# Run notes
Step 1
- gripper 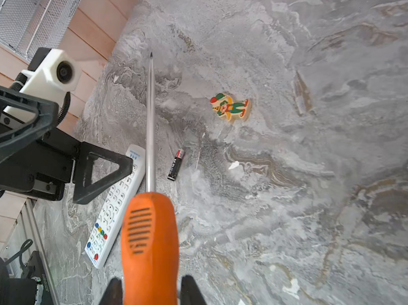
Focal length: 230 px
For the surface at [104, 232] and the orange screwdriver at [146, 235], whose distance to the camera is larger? the surface at [104, 232]
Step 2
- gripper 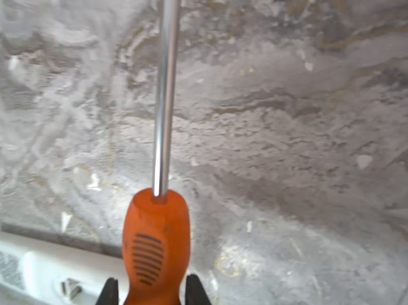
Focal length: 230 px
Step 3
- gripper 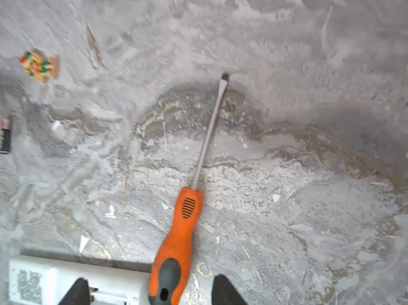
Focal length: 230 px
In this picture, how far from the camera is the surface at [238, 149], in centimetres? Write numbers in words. twenty-one centimetres
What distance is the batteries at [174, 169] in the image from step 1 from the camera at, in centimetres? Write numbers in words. thirty-one centimetres
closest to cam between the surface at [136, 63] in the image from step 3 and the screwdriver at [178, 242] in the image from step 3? the screwdriver at [178, 242] in the image from step 3
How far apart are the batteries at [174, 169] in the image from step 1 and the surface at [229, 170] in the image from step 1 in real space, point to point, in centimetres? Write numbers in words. seven centimetres
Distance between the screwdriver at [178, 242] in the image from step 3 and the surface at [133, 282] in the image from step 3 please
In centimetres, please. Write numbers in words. six centimetres
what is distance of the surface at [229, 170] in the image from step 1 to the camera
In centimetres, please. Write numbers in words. twenty-seven centimetres
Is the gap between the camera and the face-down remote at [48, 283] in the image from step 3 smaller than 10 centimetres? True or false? false
